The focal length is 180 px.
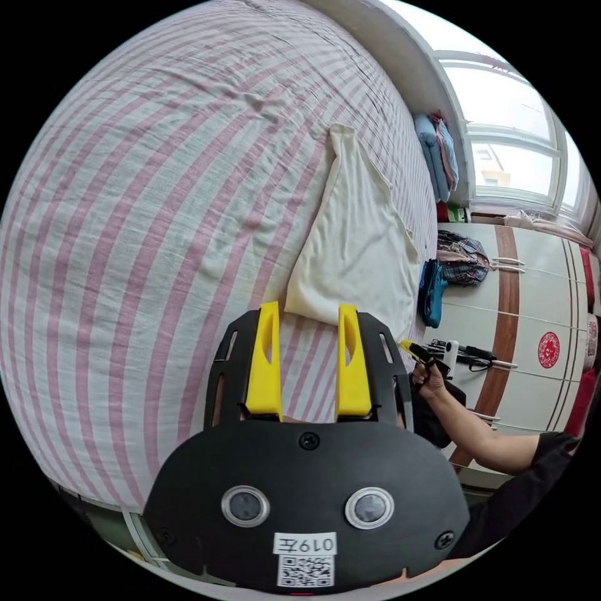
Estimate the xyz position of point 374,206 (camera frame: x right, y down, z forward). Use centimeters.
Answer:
(14.0, -18.9, 29.7)

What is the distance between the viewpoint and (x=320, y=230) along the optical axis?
0.646ft

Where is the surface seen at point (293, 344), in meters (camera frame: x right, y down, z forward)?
(-0.011, 0.047, 0.204)

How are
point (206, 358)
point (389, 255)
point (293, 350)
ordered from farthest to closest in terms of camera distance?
point (389, 255)
point (293, 350)
point (206, 358)

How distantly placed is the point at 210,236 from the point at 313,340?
0.553 feet

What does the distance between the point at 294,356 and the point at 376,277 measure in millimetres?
235

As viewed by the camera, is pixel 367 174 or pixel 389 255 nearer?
pixel 367 174

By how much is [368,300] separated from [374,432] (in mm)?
280

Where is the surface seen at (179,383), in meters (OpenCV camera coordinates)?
(-0.110, 0.071, 0.125)

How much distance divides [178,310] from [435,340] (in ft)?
5.994

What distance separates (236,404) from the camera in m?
0.061

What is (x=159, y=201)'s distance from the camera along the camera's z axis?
0.094 m

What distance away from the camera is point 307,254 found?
18.2 cm

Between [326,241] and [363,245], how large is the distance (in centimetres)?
11.2

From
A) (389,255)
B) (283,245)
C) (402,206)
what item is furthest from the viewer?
(402,206)

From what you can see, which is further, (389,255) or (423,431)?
(423,431)

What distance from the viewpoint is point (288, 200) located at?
177mm

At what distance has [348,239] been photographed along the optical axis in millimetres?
250

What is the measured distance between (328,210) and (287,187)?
0.193 ft

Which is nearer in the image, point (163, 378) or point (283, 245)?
point (163, 378)

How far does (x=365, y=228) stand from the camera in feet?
0.934

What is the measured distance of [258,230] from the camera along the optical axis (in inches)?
6.30

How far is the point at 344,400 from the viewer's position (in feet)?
0.206
